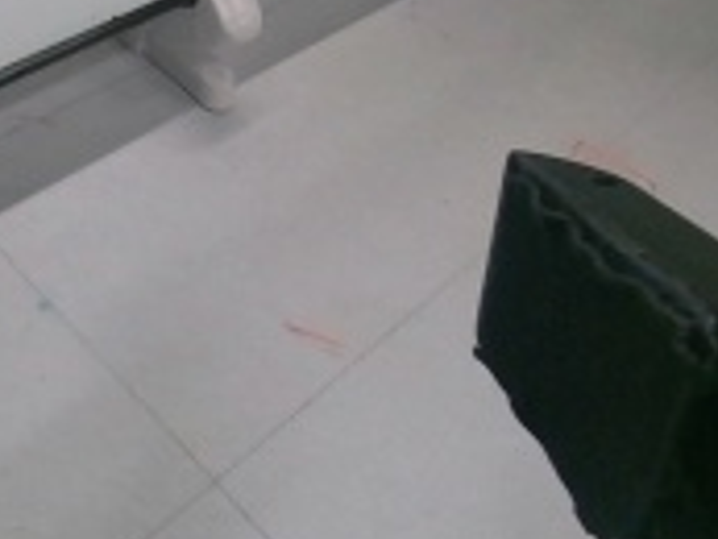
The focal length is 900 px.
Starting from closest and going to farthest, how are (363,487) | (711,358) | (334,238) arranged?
(711,358) → (363,487) → (334,238)

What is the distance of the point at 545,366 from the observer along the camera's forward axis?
0.346 feet

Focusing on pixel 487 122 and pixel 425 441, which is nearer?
pixel 425 441

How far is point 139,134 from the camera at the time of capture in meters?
0.21

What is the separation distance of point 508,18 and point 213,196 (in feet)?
0.43

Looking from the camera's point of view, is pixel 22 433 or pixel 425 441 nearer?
pixel 22 433

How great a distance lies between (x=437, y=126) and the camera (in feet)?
0.83

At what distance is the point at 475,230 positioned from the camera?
23.3cm

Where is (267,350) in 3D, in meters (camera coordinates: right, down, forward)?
(-0.019, 0.017, 0.189)

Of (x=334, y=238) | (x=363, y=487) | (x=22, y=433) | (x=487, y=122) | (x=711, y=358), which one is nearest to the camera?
(x=711, y=358)

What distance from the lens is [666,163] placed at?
278 mm

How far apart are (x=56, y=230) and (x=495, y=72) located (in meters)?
0.14

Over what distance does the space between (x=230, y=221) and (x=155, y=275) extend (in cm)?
2.5

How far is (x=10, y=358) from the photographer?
0.17 metres

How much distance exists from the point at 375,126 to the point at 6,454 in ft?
0.43

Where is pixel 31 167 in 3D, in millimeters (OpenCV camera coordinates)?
(-74, -23, 195)

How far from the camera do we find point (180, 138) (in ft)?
0.71

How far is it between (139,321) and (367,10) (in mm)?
135

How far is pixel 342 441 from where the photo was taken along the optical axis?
18.3cm

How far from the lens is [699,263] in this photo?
93 millimetres

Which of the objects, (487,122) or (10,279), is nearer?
(10,279)

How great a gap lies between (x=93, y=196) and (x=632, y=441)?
0.14m

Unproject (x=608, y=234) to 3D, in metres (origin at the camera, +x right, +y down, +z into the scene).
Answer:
(0.024, -0.003, 0.097)
